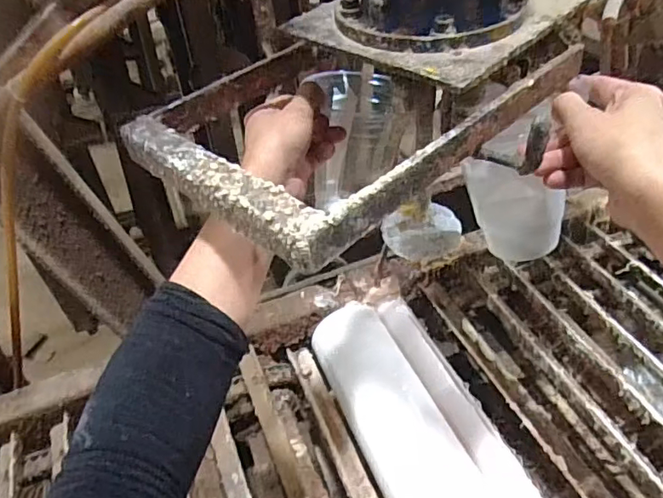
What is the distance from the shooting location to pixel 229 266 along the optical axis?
355 mm

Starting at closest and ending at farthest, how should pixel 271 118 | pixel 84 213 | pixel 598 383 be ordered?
pixel 271 118
pixel 598 383
pixel 84 213

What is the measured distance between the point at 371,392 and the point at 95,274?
30.46 inches

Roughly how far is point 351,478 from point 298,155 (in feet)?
1.448

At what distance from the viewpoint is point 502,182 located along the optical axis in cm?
43.5

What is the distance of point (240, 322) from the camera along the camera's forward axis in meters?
0.360

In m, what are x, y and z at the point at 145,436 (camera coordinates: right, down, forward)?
(-0.099, 0.100, 0.288)

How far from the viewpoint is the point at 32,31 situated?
2.173 feet

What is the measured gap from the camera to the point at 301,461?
0.688 meters

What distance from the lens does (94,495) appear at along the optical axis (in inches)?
10.28

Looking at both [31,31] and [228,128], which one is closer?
[228,128]

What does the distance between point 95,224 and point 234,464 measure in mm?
683

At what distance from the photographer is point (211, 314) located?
13.27 inches

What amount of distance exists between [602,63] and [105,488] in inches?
33.27

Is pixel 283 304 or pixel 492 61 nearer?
pixel 492 61

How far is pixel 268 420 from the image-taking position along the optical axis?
0.701m

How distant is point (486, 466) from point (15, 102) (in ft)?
2.383

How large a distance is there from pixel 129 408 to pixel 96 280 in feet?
3.297

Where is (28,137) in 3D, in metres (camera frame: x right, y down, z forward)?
(-0.526, -0.194, 0.942)

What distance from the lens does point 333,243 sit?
0.282 m

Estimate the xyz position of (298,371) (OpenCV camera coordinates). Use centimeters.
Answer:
(-4.9, 17.9, 78.7)

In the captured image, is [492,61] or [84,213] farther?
[84,213]

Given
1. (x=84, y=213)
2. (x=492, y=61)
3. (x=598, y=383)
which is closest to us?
(x=492, y=61)
